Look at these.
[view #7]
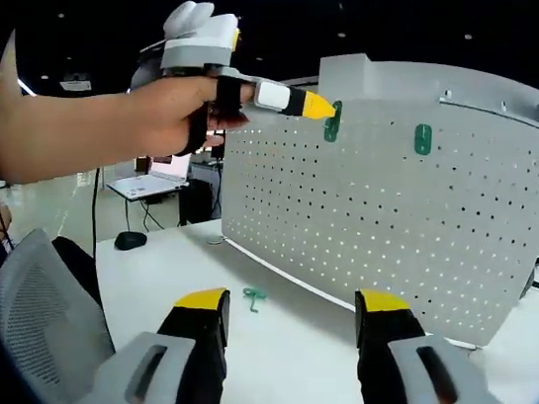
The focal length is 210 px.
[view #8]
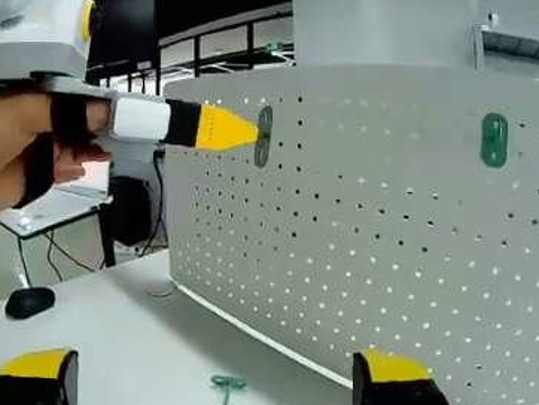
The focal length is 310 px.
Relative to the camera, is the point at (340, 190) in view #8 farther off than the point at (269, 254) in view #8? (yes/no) No
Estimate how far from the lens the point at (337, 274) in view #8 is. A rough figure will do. About 35 centimeters
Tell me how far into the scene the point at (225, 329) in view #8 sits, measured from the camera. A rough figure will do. About 46 centimeters
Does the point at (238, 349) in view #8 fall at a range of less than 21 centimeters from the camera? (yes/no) No
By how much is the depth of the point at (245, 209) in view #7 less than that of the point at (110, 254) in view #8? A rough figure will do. 36 centimeters
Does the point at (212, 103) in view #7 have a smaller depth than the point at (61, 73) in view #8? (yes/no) No
